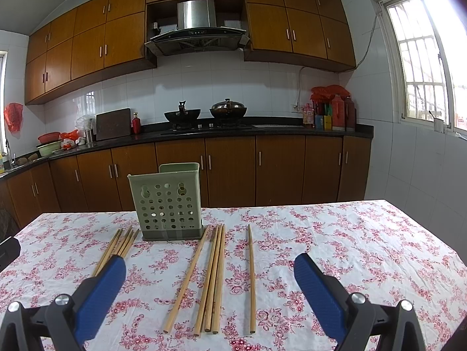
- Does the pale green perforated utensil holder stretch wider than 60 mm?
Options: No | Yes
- Yes
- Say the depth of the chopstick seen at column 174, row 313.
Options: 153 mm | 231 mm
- 231 mm
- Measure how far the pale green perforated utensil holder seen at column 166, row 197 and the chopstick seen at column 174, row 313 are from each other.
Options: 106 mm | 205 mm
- 205 mm
